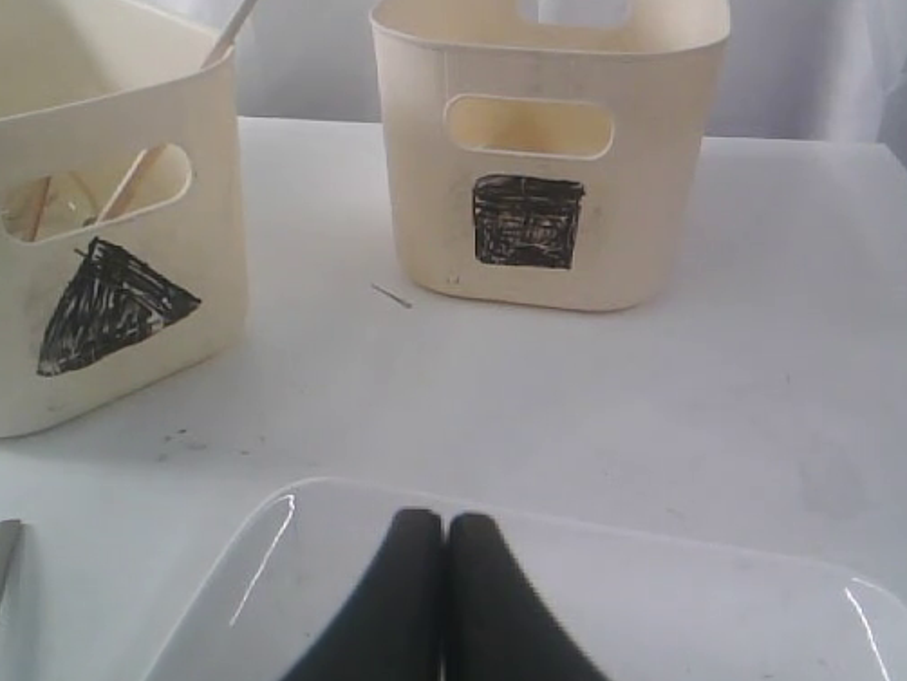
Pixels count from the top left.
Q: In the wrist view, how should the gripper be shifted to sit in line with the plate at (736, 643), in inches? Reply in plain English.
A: Needs 4.2 inches right and 5.5 inches down to point at the plate at (736, 643).
